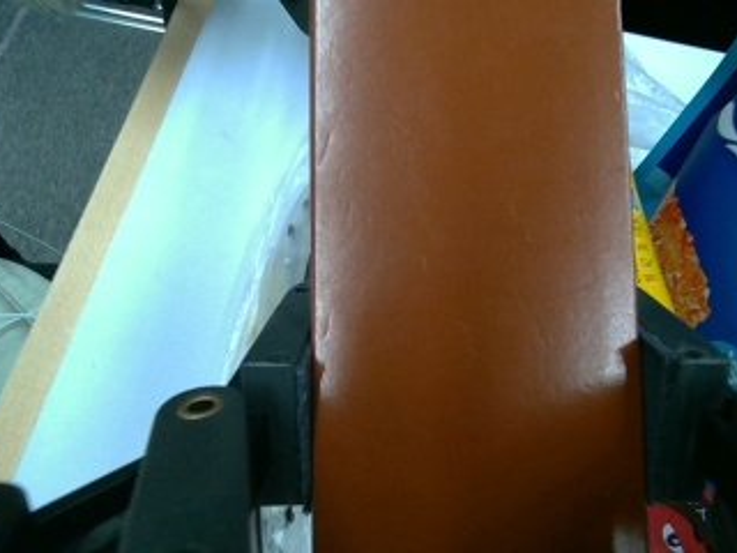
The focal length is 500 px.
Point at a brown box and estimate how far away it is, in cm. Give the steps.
Location: (470, 277)
Opposite edges: (314, 277), (631, 275)
Size in the image = √((631 - 314)² + (277 - 275)²) = 317 px
Actual size ≈ 4.9 cm
Depth = focal length · actual size / size in the image = 500 · 4.9 / 317 = 7.7 cm
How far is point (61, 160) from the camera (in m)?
0.994
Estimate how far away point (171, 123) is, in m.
0.266
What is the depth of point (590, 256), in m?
0.077
